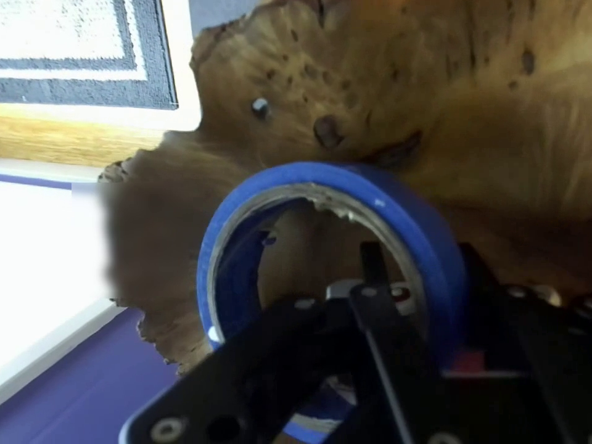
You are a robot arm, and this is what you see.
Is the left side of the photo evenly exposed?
No, part of it is overexposed.
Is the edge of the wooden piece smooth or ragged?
Ragged.
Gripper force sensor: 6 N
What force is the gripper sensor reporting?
The gripper force sensor reads 6 N.
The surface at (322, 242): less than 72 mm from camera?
nope
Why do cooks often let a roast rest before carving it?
So it keeps more of its juices.
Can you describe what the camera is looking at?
A black gripper is reaching over a rough-edged wooden piece that looks like a natural bowl. A roll of blue tape is near the gripper, with some smaller objects partly hidden below it. A grey and white mat, a light wood surface and a purple area are visible around the left side.
